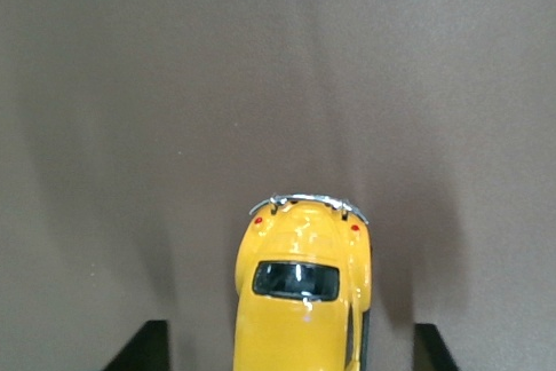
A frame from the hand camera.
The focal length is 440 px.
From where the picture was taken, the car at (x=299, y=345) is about 12.3 centimeters away.
